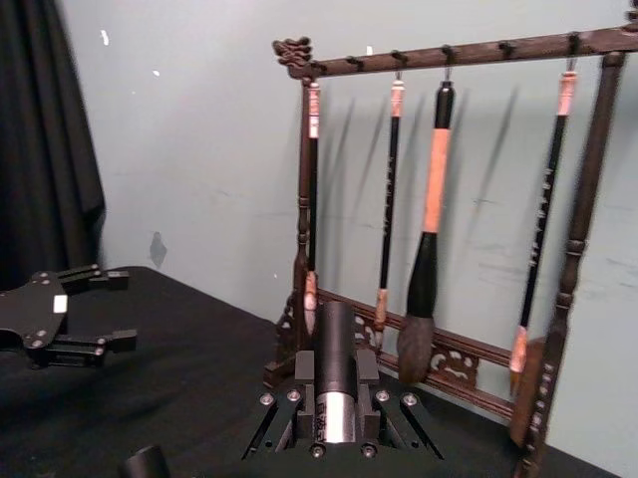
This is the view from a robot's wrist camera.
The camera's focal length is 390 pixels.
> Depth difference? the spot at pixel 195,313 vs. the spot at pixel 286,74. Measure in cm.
12.5 cm.
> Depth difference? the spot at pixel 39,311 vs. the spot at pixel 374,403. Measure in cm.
16.6 cm.
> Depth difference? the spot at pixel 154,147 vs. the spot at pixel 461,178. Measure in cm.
35.5 cm.
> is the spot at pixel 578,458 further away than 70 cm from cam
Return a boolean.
False
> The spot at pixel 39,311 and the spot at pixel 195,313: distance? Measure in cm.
31.1 cm.
